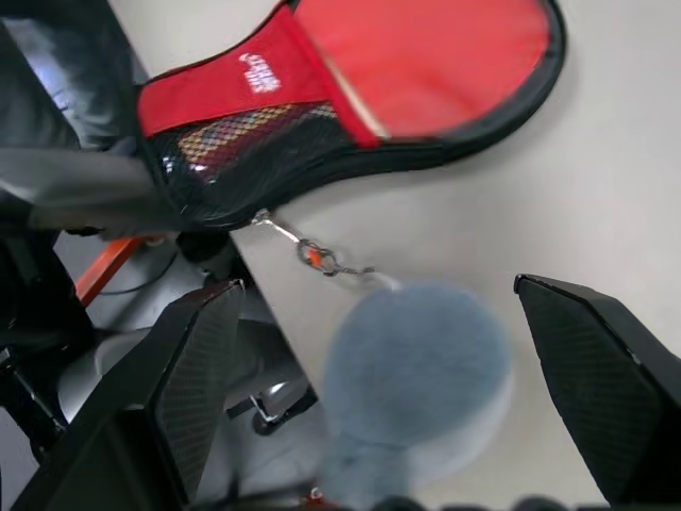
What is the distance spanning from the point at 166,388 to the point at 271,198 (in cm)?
18.4

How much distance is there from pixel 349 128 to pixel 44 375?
1.138ft

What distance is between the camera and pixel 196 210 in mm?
236

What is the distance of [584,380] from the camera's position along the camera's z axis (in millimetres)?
78

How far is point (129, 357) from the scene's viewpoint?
0.222ft

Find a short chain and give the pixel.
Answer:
(319, 257)

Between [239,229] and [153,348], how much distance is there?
0.182 meters

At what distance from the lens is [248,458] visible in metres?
0.885

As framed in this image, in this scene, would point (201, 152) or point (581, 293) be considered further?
point (201, 152)

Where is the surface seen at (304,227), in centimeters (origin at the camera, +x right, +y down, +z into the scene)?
(-1.7, -1.6, 24.0)

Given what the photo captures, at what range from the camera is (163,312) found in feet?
0.260

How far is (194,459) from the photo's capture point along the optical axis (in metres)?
0.072

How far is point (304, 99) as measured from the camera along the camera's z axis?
0.248m

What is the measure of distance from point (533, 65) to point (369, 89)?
0.317ft

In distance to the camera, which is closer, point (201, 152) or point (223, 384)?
point (223, 384)

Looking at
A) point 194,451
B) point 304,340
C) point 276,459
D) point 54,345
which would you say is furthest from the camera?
point 276,459

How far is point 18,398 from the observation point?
0.353 metres

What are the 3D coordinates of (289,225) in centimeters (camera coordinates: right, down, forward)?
(-2.6, -1.7, 24.2)
